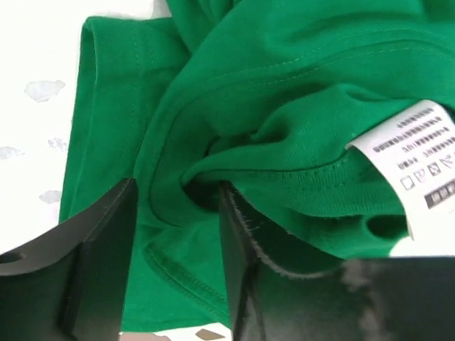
How far is it, along the gripper's heading, from the fingertips to the green cloth located at (289,27)?

1.0 cm

Looking at the image, how far left or right of the fingertips is the green cloth located at (289,27)?

Right 3.6 cm

You're trying to reach the white care label located at (428,161). Move left or right?

Right

